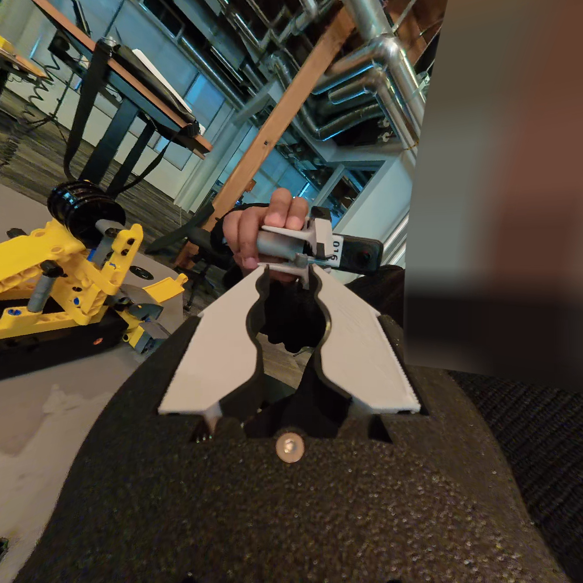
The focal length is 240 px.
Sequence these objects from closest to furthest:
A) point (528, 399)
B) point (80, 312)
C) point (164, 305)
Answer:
point (80, 312), point (528, 399), point (164, 305)

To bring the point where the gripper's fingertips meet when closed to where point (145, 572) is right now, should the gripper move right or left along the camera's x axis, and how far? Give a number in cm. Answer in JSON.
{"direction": "left", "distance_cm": 2.2}

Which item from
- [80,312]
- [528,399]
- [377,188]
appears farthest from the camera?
[377,188]

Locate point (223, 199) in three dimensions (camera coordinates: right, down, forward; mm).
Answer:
(-691, -942, 2501)

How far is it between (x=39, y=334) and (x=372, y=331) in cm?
19.2

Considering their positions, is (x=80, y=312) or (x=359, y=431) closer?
(x=359, y=431)

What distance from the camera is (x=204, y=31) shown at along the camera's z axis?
3835 mm

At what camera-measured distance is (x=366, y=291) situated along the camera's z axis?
14.85 inches

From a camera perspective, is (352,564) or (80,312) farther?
(80,312)

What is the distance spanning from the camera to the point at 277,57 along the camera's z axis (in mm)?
3074

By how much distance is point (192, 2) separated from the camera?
140.94 inches

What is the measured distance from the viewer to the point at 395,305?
32.4cm

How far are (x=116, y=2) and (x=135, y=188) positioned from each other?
9.925 ft

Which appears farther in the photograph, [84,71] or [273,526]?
[84,71]

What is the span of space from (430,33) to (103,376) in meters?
3.80

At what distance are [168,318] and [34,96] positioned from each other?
17.803 feet

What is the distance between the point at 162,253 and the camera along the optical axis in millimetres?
2650

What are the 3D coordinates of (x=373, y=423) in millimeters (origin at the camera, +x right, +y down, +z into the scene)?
(21, 34, 63)

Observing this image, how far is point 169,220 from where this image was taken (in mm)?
4182

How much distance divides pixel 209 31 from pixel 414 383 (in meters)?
5.68

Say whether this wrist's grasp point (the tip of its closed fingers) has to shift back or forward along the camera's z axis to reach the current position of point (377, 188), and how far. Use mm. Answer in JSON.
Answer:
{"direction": "forward", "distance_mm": 2739}

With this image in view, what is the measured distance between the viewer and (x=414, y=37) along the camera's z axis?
2.51m

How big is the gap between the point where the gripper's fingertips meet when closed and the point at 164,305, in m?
0.25

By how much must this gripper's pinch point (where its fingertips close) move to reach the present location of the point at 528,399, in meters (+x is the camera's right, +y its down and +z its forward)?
(0.178, 0.096, 0.031)

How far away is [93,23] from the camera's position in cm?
406.7

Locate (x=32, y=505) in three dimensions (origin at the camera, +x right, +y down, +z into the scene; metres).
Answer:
(-0.117, 0.096, 0.110)

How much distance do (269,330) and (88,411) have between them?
10.80 inches
